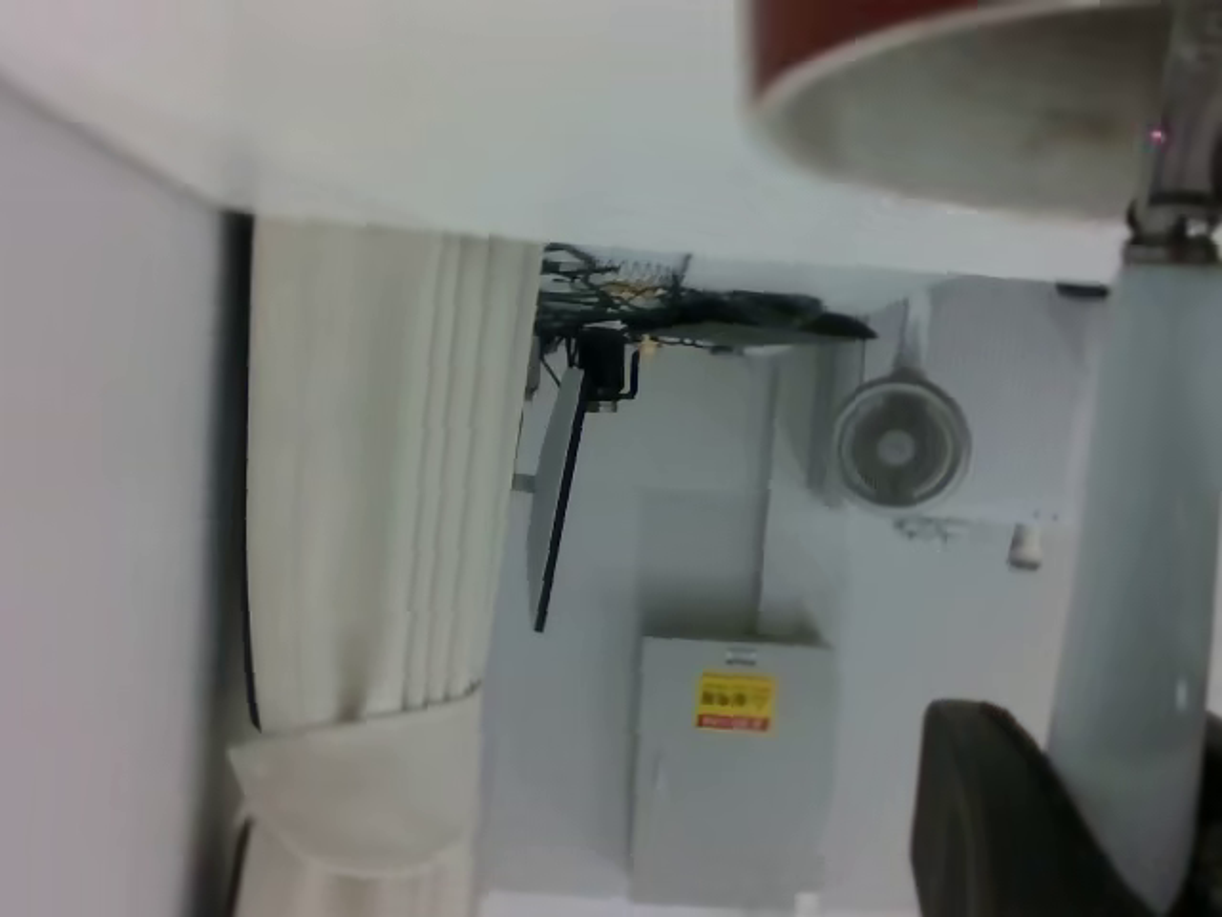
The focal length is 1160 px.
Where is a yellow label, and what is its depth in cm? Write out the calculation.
Position in the image: (734, 702)
Edges: (697, 698), (773, 704)
Apparent size = sqrt((773 - 697)^2 + (704 - 698)^2) = 76 px
Actual size: about 23.3 cm
Depth = focal length * actual size / apparent size = 1160 * 23.3 / 76 = 355.6 cm
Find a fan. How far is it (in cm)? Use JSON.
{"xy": [900, 444], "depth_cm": 313.3}
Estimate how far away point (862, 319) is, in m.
1.889
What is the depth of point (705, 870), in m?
3.571
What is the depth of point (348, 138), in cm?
49.0
